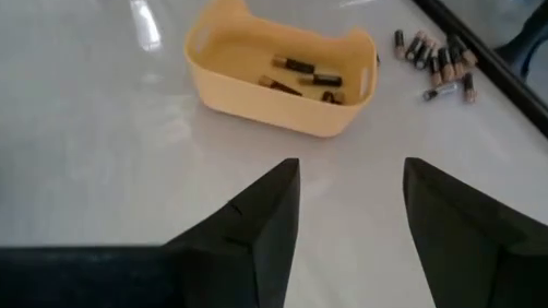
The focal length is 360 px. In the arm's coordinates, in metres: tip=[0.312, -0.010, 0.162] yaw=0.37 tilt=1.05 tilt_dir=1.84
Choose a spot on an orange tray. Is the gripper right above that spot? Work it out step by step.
Orange tray: at (284, 64)
Spot straight below the gripper: (292, 299)
Offset right in the image ≈ -0.022 m
Offset up in the image ≈ 0.212 m
Image right, in the arm's axes = (cos(yaw), sin(yaw)) = (cos(0.37), sin(0.37)) = (0.932, 0.362)
Image up, in the arm's axes = (-sin(yaw), cos(yaw)) = (-0.362, 0.932)
Move = offset right * image right + offset up * image up = -0.022 * (0.932, 0.362) + 0.212 * (-0.362, 0.932) = (-0.097, 0.190) m
Goal = tip + move = (0.312, -0.010) + (-0.097, 0.190) = (0.215, 0.180) m
Length of the move = sqrt((-0.097)^2 + 0.190^2) = 0.213 m
Lined up (within 0.02 m)? 0.213 >= 0.02, so no
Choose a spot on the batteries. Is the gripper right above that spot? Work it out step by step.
Batteries: at (443, 58)
Spot straight below the gripper: (292, 299)
Offset right in the image ≈ 0.165 m
Offset up in the image ≈ 0.267 m
Image right, in the arm's axes = (cos(yaw), sin(yaw)) = (cos(0.37), sin(0.37)) = (0.932, 0.362)
Image up, in the arm's axes = (-sin(yaw), cos(yaw)) = (-0.362, 0.932)
Move = offset right * image right + offset up * image up = 0.165 * (0.932, 0.362) + 0.267 * (-0.362, 0.932) = (0.057, 0.309) m
Goal = tip + move = (0.312, -0.010) + (0.057, 0.309) = (0.369, 0.299) m
Length of the move = sqrt(0.057^2 + 0.309^2) = 0.314 m
Lined up (within 0.02 m)? 0.314 >= 0.02, so no
